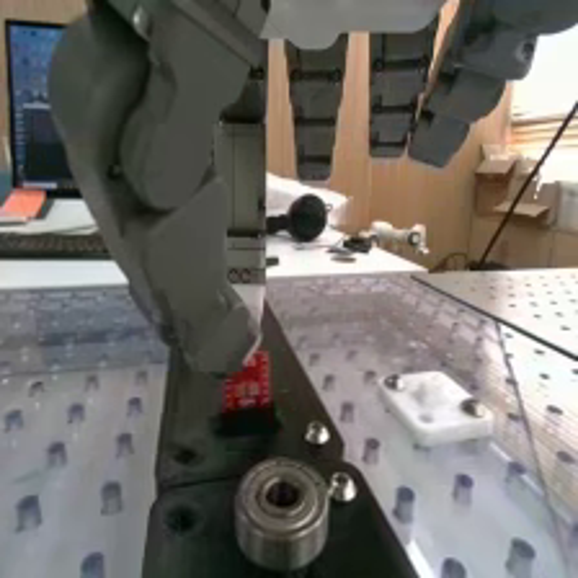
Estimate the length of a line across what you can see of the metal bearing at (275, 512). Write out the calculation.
True size ≈ 2.2 cm
Endpoints: (236, 505), (328, 523)
Size in pixels = √((328 - 236)² + (523 - 505)²) = 94 px
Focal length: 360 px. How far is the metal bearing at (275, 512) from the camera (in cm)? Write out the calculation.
Depth = focal length · true size / size in pixels = 360 · 2.2 / 94 = 8.4 cm
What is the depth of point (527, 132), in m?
2.955
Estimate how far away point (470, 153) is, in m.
3.081
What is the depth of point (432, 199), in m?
3.056
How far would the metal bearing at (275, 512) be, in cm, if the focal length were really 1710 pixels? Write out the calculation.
Depth = focal length · true size / size in pixels = 1710 · 2.2 / 94 = 40.0 cm
